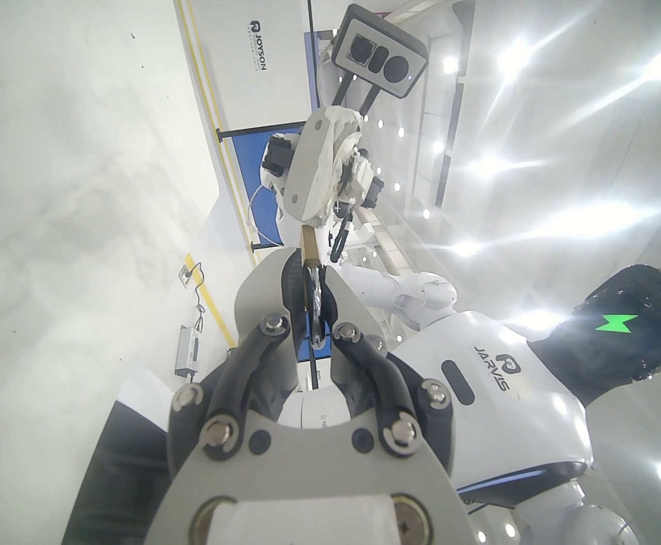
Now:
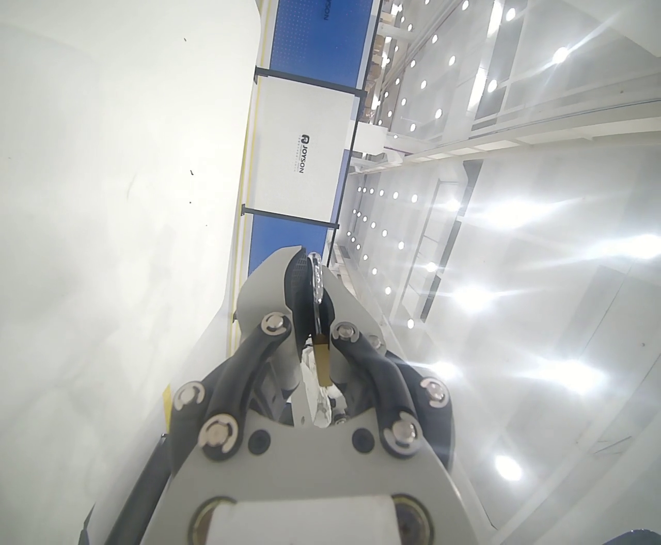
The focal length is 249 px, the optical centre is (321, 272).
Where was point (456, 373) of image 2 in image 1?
[478, 249]
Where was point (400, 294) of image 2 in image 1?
[410, 186]
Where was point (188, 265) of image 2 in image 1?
[166, 135]
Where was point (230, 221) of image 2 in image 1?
[194, 103]
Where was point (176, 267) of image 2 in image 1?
[154, 131]
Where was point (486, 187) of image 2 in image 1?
[483, 32]
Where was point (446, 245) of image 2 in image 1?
[451, 117]
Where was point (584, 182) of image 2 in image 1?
[588, 5]
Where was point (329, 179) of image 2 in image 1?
[300, 71]
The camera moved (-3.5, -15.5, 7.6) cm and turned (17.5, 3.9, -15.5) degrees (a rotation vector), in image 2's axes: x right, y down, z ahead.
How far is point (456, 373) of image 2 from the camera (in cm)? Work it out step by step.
Match in image 1: (478, 249)
Lens distortion: small
Corrected for the turn = (478, 249) rotated by (-17.5, -3.9, 15.5) degrees = (452, 366)
Shift in y = 366 - 373 = -7 px, too small to triangulate
Depth by eye ≈ 440.1 cm
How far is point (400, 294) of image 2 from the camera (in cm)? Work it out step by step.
Match in image 1: (410, 186)
Lens distortion: small
Corrected for the turn = (410, 186) rotated by (-17.5, -3.9, 15.5) degrees = (397, 288)
Shift in y = 288 - 294 = -6 px, too small to triangulate
Depth by eye ≈ 589.3 cm
